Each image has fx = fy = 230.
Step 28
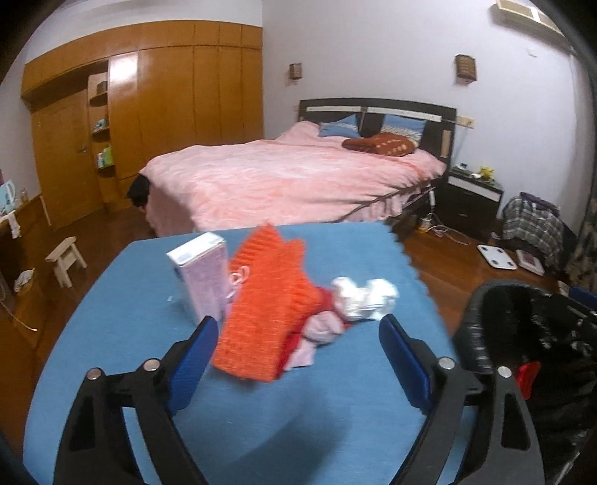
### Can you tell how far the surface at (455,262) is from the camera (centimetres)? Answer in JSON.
{"result_cm": 119}

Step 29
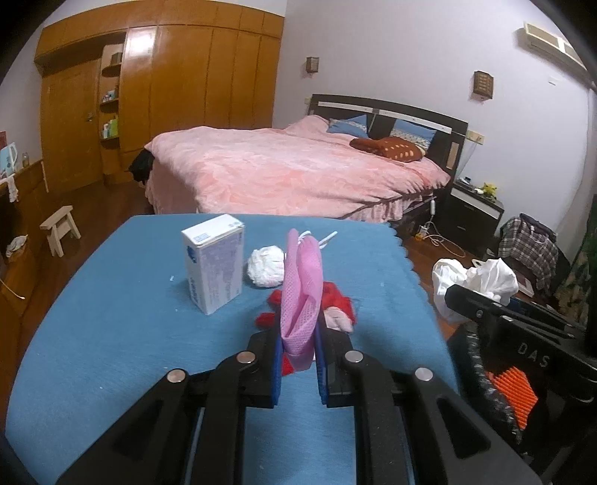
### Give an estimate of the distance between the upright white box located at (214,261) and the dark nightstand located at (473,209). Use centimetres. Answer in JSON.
{"result_cm": 186}

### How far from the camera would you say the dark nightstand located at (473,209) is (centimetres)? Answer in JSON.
{"result_cm": 135}

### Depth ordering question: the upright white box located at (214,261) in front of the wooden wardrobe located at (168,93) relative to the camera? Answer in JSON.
{"result": true}

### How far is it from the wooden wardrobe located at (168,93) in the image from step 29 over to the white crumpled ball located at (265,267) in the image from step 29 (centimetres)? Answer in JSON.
{"result_cm": 297}

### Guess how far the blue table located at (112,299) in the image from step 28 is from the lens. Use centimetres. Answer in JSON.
{"result_cm": 28}

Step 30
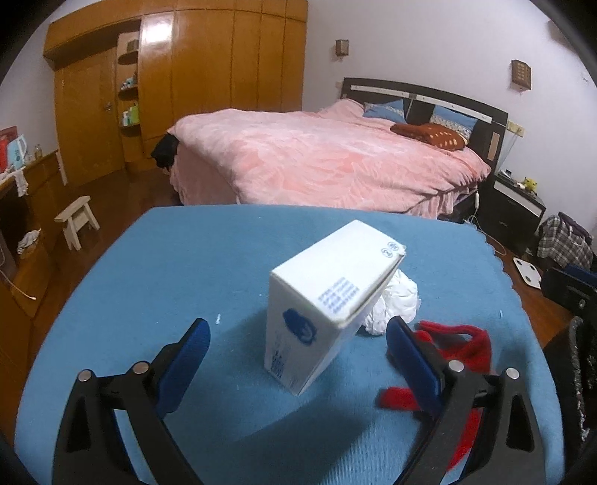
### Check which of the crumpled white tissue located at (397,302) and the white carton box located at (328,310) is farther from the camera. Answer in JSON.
{"result": "crumpled white tissue"}

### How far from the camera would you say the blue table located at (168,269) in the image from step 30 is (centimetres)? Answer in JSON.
{"result_cm": 22}

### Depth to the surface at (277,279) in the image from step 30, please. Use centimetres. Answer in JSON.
{"result_cm": 8}

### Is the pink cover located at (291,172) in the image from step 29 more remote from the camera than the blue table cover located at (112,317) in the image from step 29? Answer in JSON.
{"result": true}

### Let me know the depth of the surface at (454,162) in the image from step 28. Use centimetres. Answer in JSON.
{"result_cm": 159}

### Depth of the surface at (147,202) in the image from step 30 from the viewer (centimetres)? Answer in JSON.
{"result_cm": 149}

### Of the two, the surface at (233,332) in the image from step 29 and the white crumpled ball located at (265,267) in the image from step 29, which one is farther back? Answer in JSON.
{"result": "white crumpled ball located at (265,267) in the image from step 29"}

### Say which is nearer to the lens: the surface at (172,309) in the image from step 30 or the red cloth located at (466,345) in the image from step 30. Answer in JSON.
{"result": "red cloth located at (466,345) in the image from step 30"}

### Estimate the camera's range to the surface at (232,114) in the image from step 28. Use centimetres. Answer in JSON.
{"result_cm": 275}

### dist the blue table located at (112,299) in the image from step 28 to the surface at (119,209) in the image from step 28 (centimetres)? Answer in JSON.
{"result_cm": 291}

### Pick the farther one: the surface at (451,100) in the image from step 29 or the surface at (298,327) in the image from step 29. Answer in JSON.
{"result": "surface at (451,100) in the image from step 29"}

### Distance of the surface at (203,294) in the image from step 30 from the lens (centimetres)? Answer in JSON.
{"result_cm": 20}

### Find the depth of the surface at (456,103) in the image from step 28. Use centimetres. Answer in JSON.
{"result_cm": 131}

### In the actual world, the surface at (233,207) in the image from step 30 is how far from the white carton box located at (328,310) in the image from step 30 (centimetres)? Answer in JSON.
{"result_cm": 30}

